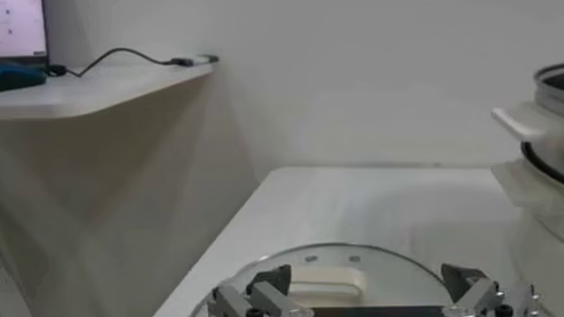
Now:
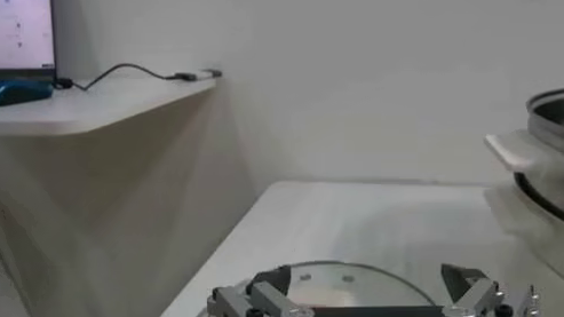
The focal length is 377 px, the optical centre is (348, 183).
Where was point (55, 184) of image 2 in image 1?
[51, 176]
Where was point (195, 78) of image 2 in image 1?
[191, 63]
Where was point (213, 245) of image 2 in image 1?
[213, 234]
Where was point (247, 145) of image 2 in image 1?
[246, 132]
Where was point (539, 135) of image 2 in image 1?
[547, 105]
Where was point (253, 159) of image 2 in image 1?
[252, 146]
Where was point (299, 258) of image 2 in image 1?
[302, 241]
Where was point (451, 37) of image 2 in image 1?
[451, 16]
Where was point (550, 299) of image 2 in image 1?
[560, 271]
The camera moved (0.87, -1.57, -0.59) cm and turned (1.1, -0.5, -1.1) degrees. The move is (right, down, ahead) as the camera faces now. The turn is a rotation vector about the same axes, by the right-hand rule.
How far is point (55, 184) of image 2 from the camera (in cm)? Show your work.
In image 1: (51, 176)
Lens distortion: small
Without the rotation = (51, 176) rotated by (-1.1, 0.5, 1.1) degrees = (57, 178)
Shift in y = 178 - 184 = -6 px, too small to triangulate
Depth: about 88.3 cm
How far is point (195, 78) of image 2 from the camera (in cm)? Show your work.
In image 1: (191, 63)
Lens distortion: small
Without the rotation = (191, 63) rotated by (-1.1, 0.5, 1.1) degrees = (198, 68)
Shift in y = 68 - 78 = -10 px
Pixels from centre = 68 - 183 = -115 px
Depth = (focal length * move down - pixels from centre * move ahead) / shift = (377 * (-1.57) - (-115) * (-0.59)) / (-10) = (-591.89 - 67.85) / (-10) = -659.74 / (-10) = 66.0 cm
